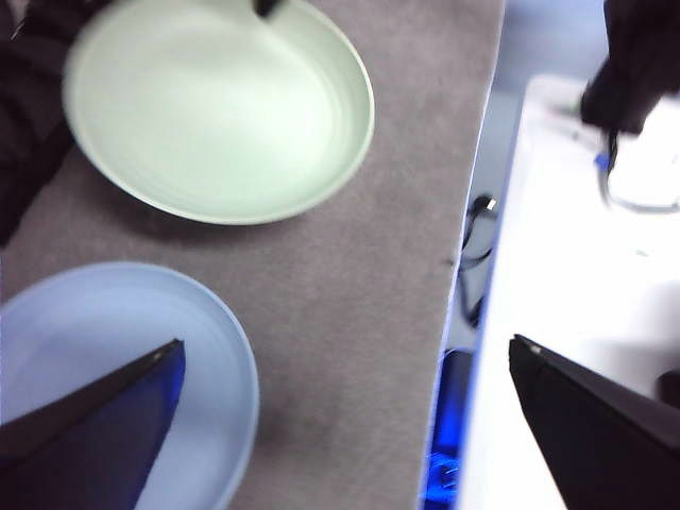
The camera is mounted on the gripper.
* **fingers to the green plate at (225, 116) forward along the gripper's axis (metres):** 0.31
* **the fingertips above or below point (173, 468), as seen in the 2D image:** above
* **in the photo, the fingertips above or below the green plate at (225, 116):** below
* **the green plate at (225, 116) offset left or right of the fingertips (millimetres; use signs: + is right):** -102
